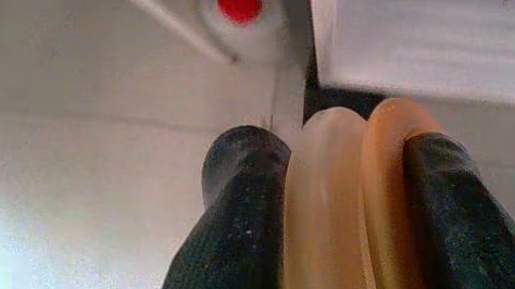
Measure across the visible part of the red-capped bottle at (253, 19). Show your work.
Actual size ≈ 9.8 cm
Edge pixels: (203, 19), (285, 19)
Apparent size = 285 - 203 = 82 px
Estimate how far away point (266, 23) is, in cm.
48.9
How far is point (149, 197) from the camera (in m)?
0.701
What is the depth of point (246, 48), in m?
0.572
